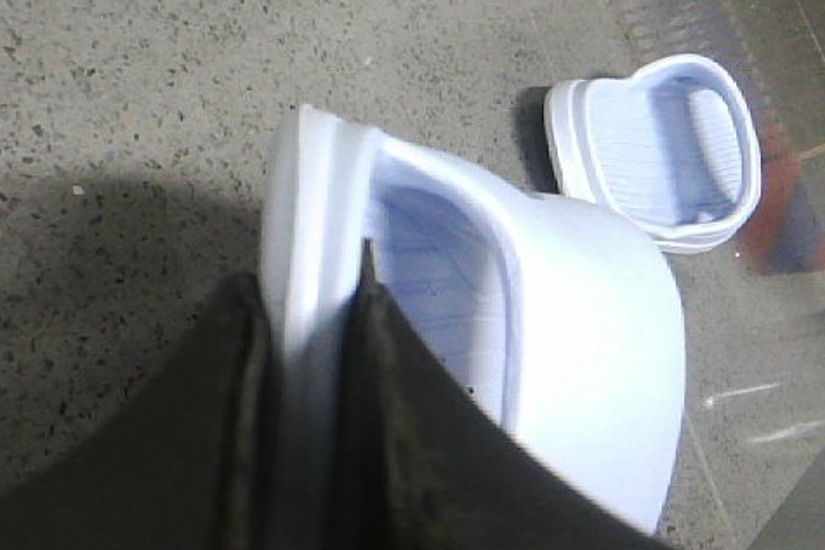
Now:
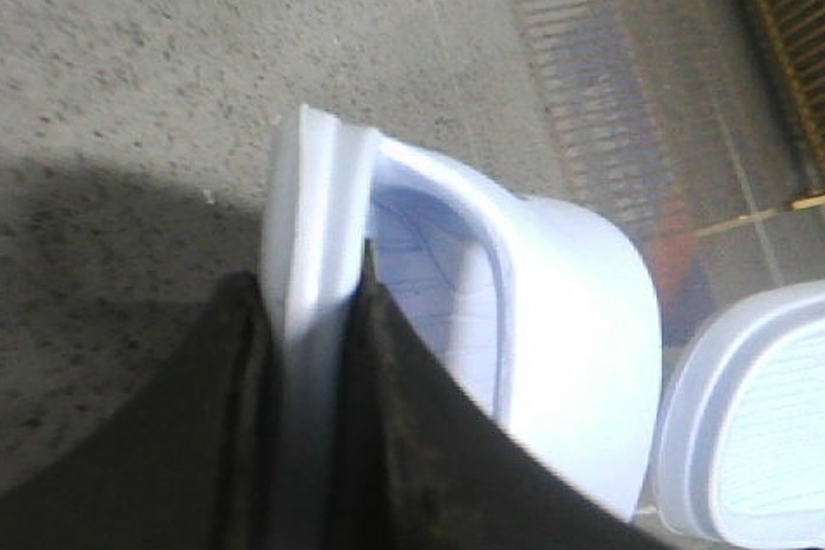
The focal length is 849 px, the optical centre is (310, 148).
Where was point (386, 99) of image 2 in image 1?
[466, 36]
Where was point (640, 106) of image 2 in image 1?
[725, 29]
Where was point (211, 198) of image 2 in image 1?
hidden
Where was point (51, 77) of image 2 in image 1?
[167, 34]
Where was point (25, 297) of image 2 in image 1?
[168, 223]
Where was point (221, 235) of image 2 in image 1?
hidden
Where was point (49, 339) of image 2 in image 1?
[192, 258]
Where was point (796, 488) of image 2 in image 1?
out of view
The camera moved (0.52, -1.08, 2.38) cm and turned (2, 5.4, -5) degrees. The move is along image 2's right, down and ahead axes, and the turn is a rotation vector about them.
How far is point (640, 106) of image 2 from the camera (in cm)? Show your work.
In image 1: (725, 29)
Lens distortion: small
With the camera's turn undone = (725, 29) rotated by (-2, -5.4, 5) degrees = (636, 95)
Disparity in y = 95 - 106 = -11 px
Pixels from centre = 95 - 148 = -53 px
Depth = (focal length * move down - pixels from centre * move ahead) / disparity = (849 * (-1.08) - (-53) * 2.38) / (-11) = (-916.92 - (-126.14)) / (-11) = -790.78 / (-11) = 71.9 cm
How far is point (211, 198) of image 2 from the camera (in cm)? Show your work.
In image 1: hidden, so can't triangulate
Depth by eye: about 25.9 cm
